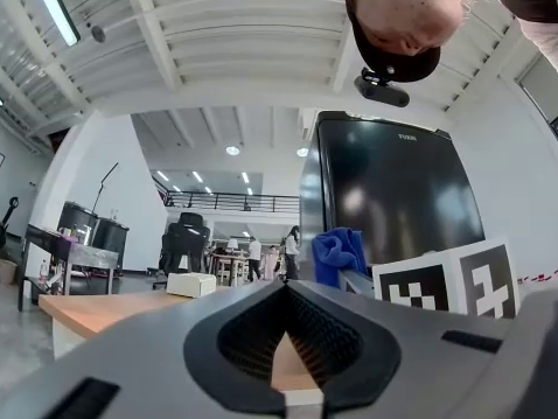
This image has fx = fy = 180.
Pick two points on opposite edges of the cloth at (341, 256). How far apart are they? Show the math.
True size ~ 6.9 cm
Endpoints: (314, 260), (363, 254)
Size in the image = sqrt((363 - 314)**2 + (260 - 254)**2) = 49 px
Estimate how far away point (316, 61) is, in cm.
169.7
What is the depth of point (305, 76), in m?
1.89
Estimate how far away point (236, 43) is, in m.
1.50
